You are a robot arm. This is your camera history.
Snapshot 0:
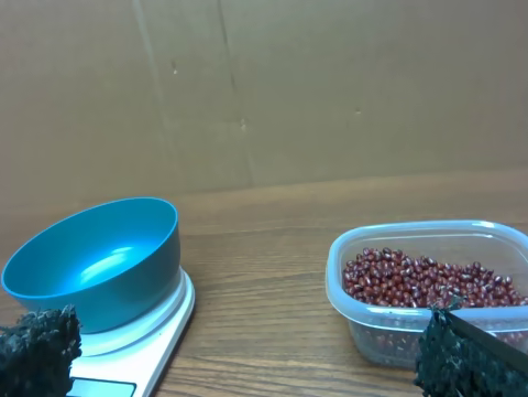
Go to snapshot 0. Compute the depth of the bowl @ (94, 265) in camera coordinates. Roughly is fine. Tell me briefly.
Estimated at 0.41 metres.

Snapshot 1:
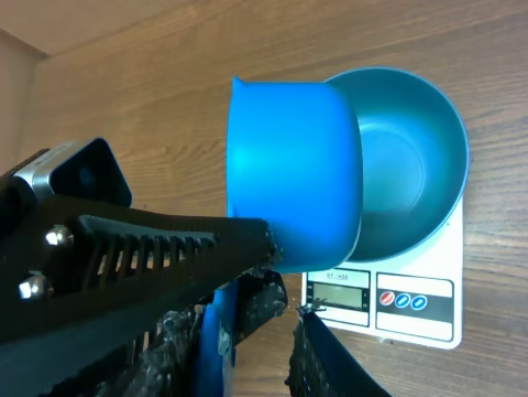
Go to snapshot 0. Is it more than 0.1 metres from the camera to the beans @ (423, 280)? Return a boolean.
true

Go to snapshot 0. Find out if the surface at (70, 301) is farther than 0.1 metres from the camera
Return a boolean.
true

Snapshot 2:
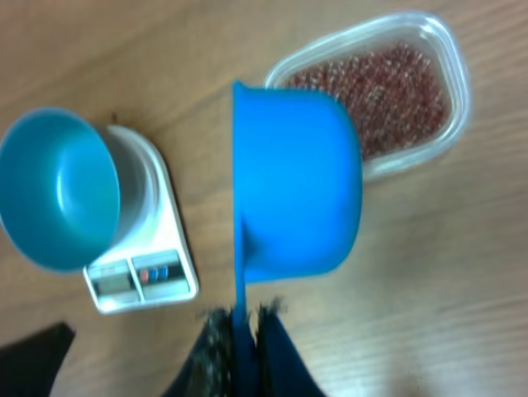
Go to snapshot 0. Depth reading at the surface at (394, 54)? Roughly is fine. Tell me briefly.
0.53 metres or so.

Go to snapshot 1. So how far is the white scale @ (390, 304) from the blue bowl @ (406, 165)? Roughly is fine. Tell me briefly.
Roughly 0.13 metres in a straight line.

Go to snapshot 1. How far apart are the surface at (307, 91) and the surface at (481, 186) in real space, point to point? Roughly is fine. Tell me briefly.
They're about 0.29 metres apart.

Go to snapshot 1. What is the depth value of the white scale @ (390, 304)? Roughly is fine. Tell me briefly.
Roughly 0.35 metres from the viewpoint.

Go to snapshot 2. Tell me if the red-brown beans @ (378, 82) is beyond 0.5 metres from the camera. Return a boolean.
false

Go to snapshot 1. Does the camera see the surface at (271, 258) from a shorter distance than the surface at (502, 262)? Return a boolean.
true

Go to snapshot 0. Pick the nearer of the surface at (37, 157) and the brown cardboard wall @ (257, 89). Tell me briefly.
It looks like the brown cardboard wall @ (257, 89) is nearer.

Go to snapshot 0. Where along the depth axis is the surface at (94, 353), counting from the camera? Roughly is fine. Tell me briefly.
I'd say 0.31 metres.

